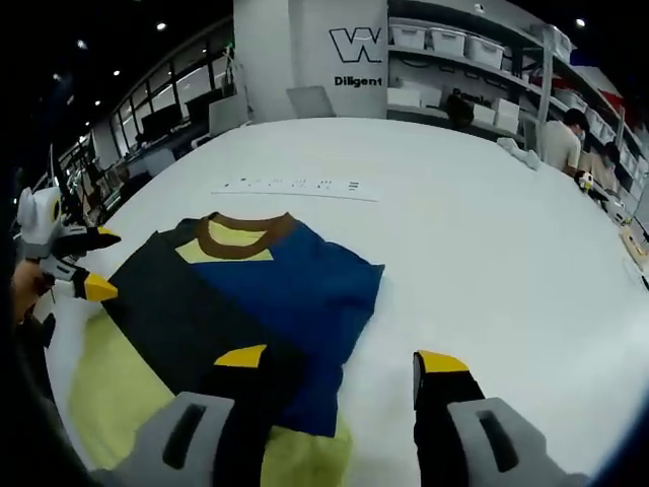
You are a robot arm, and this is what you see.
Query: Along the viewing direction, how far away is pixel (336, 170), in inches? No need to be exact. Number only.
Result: 13
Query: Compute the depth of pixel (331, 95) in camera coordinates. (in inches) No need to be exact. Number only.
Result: 75
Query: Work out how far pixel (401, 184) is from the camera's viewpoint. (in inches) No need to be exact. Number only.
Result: 12
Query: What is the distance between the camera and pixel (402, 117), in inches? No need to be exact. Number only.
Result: 67
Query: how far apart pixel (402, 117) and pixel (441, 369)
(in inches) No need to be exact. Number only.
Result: 87
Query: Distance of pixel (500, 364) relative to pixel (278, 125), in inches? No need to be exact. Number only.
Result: 36
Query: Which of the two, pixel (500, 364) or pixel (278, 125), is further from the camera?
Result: pixel (278, 125)
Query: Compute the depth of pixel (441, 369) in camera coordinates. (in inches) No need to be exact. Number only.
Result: 3
